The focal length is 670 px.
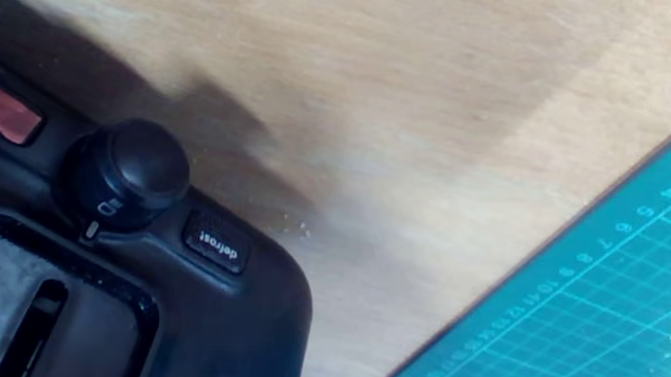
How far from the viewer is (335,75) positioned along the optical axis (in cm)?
28.7

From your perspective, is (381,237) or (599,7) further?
(381,237)

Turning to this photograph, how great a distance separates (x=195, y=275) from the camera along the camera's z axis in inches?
10.78

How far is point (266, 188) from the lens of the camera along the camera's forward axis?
34.5cm

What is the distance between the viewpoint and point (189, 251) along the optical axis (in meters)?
0.276

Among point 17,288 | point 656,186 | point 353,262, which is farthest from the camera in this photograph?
point 353,262

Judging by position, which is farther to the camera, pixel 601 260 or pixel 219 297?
pixel 601 260

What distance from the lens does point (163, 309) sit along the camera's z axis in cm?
25.5

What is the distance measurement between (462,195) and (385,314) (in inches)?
4.61

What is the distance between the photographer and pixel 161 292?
26.1cm

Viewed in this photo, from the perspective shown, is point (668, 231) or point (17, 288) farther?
point (668, 231)

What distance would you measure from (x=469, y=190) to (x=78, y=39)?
187mm

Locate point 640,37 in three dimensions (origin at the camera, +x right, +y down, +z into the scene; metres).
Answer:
(0.117, -0.058, 0.248)

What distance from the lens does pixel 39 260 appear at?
9.31 inches

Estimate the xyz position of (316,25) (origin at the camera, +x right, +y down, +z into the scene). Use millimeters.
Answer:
(-8, -66, 270)

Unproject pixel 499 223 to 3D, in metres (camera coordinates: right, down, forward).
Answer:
(0.083, 0.018, 0.338)

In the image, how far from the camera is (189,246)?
0.907 ft

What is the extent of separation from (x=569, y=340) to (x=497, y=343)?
0.142 ft

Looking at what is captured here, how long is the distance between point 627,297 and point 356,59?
0.675 feet

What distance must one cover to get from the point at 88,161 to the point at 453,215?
17.3 cm

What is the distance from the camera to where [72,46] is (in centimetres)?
30.0

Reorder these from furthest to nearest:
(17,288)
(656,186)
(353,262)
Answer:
(353,262)
(656,186)
(17,288)

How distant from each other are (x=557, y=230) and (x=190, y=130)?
187mm
